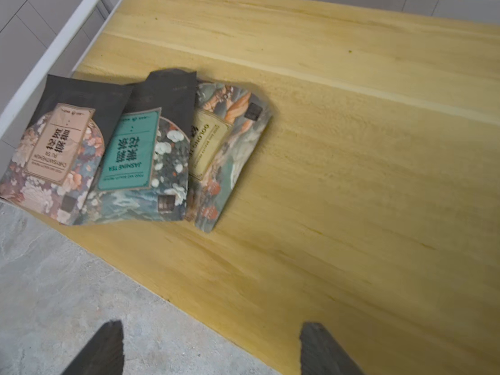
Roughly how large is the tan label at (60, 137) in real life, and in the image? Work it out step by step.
Actual size ≈ 4.9 cm
Edges: (43, 178), (74, 106)
Apparent size = sqrt((74 - 43)^2 + (178 - 106)^2) = 78 px
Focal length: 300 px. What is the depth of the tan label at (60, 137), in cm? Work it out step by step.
Distance from the camera = focal length * actual size / apparent size = 300 * 4.9 / 78 = 18.8 cm
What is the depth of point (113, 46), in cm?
23.4
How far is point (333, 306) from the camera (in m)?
0.13
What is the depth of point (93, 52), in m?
0.24
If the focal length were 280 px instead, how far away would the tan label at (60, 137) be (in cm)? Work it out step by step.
Distance from the camera = focal length * actual size / apparent size = 280 * 4.9 / 78 = 17.6 cm
